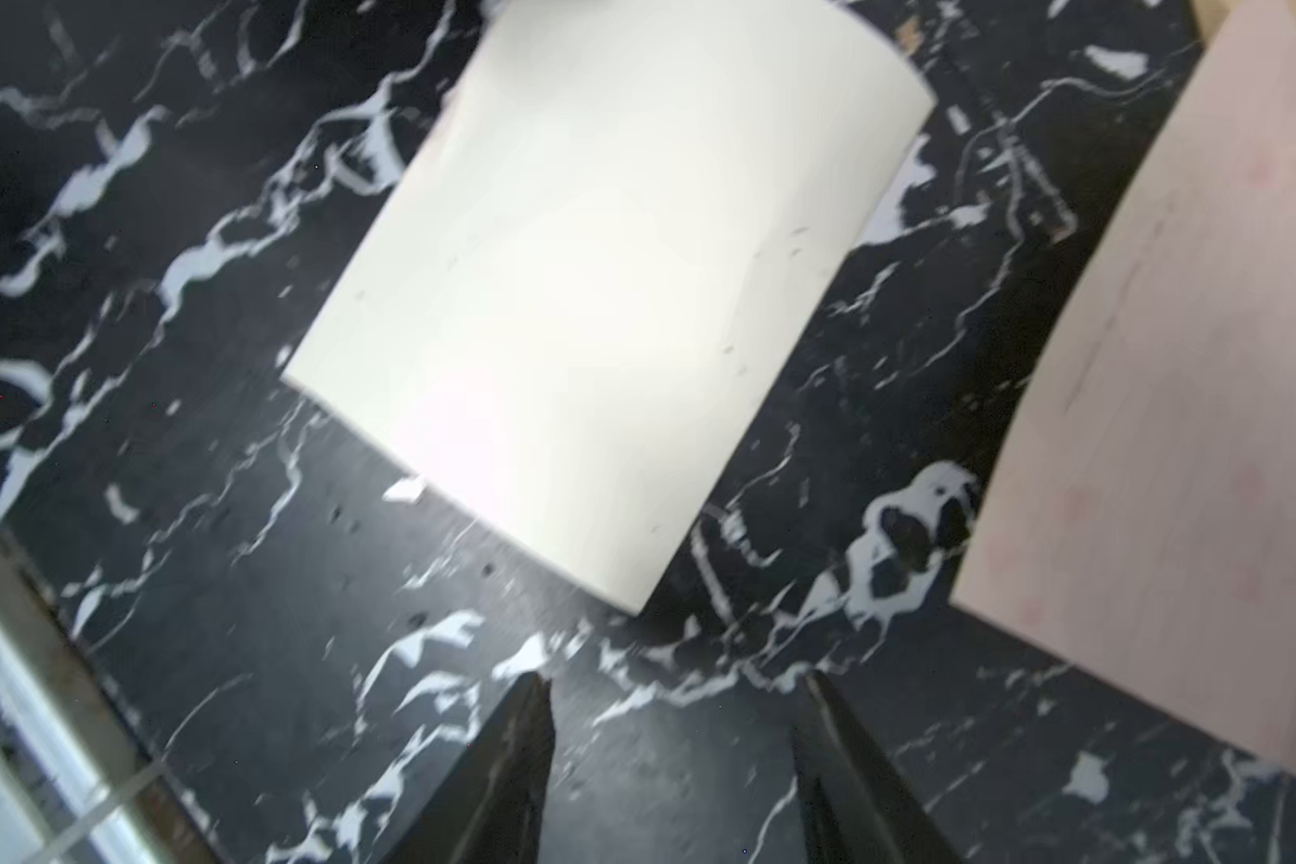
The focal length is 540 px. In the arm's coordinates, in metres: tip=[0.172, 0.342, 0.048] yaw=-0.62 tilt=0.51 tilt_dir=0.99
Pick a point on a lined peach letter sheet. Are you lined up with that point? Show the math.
Lined peach letter sheet: at (1218, 537)
Going straight down, the gripper lands at: (679, 618)
Offset right in the picture ≈ 0.134 m
Offset up in the picture ≈ 0.021 m
Picture right, in the arm's axes = (cos(yaw), sin(yaw)) = (cos(-0.62), sin(-0.62)) = (0.814, -0.581)
Picture up, in the arm's axes = (-sin(yaw), cos(yaw)) = (0.581, 0.814)
Move = offset right × picture right + offset up × picture up = 0.134 × (0.814, -0.581) + 0.021 × (0.581, 0.814) = (0.121, -0.061) m
Target = tip + move = (0.172, 0.342) + (0.121, -0.061) = (0.293, 0.281) m
Length of the move = √(0.121² + (-0.061)²) = 0.136 m
Lined up (within 0.02 m)? 0.136 ≥ 0.02, so no
